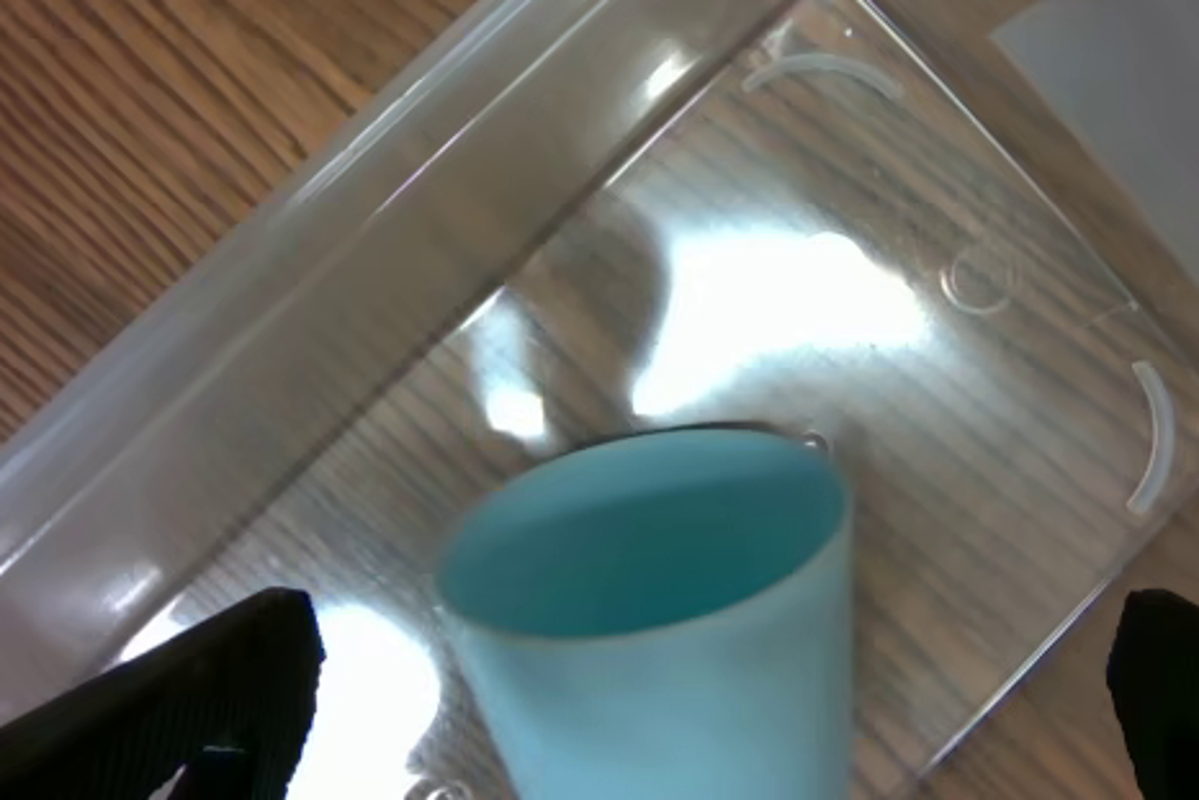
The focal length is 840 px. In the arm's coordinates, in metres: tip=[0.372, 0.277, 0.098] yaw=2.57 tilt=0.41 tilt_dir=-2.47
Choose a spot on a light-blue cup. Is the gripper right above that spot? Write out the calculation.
Light-blue cup: at (701, 505)
Going straight down, the gripper lands at: (644, 465)
Offset right in the image ≈ 0.013 m
Offset up in the image ≈ -0.009 m
Image right, in the arm's axes = (cos(yaw), sin(yaw)) = (cos(2.57), sin(2.57)) = (-0.841, 0.541)
Image up, in the arm's axes = (-sin(yaw), cos(yaw)) = (-0.541, -0.841)
Move = offset right × image right + offset up × image up = 0.013 × (-0.841, 0.541) + (-0.009) × (-0.541, -0.841) = (-0.006, 0.015) m
New position = tip + move = (0.372, 0.277) + (-0.006, 0.015) = (0.366, 0.292) m
Length of the move = √((-0.006)² + 0.015²) = 0.016 m
Lined up (within 0.02 m)? 0.016 < 0.02, so yes
